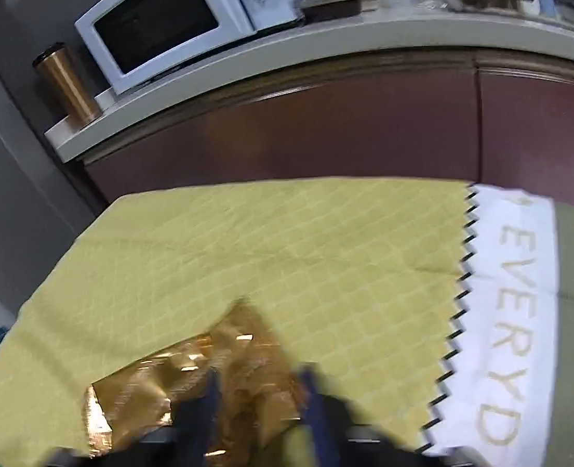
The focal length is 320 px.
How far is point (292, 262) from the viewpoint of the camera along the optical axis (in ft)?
0.568

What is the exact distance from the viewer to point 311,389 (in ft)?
0.313

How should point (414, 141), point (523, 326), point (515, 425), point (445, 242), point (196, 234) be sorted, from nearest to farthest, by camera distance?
1. point (515, 425)
2. point (523, 326)
3. point (445, 242)
4. point (196, 234)
5. point (414, 141)

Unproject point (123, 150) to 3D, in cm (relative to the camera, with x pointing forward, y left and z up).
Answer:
(53.1, 29.7, 16.8)

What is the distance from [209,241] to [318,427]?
152 millimetres

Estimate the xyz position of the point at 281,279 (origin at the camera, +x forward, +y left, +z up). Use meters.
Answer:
(0.167, 0.003, -0.024)

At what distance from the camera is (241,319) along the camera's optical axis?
147 millimetres

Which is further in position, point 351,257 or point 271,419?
point 351,257

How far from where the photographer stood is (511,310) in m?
0.112

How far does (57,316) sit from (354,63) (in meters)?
0.447

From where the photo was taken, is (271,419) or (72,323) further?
(72,323)

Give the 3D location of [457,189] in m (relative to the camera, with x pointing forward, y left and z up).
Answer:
(0.163, -0.097, 0.029)

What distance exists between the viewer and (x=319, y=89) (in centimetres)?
41.9

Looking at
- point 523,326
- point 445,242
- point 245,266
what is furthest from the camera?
point 245,266

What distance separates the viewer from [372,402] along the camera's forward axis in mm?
106

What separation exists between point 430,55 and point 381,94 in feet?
0.313

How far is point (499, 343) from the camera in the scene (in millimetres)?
105

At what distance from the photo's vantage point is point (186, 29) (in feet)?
1.791

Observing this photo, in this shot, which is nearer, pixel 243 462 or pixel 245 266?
pixel 243 462

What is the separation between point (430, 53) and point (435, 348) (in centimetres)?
39.9

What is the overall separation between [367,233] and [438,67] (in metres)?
0.340

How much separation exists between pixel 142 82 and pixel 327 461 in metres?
0.785

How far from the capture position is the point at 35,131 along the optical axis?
1.608ft
